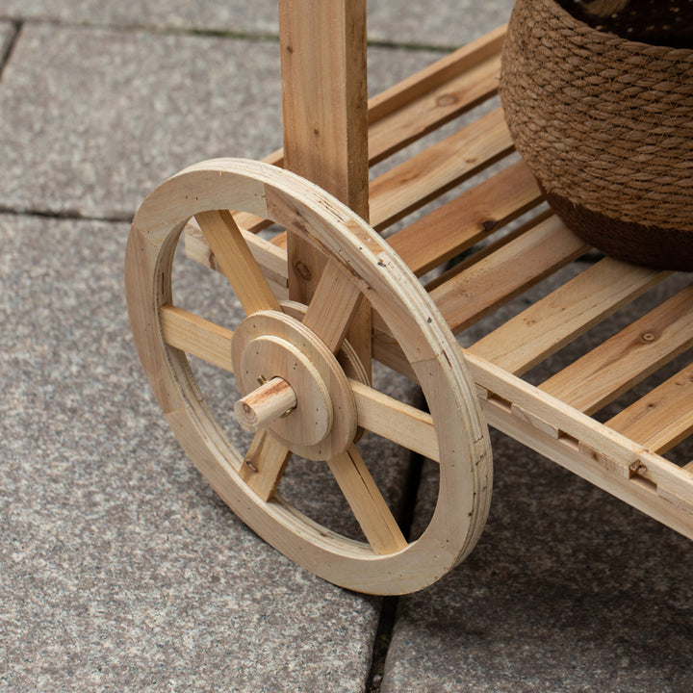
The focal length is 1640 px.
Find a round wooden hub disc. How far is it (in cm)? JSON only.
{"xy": [306, 380], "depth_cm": 93.9}
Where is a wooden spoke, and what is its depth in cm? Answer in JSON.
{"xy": [367, 502], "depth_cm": 98.6}
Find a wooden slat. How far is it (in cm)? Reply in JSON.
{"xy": [565, 314], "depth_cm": 99.0}
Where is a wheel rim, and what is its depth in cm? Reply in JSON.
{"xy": [256, 297], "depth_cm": 96.4}
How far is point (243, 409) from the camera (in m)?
0.936
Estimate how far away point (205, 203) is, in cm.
92.5
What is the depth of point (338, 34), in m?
0.854
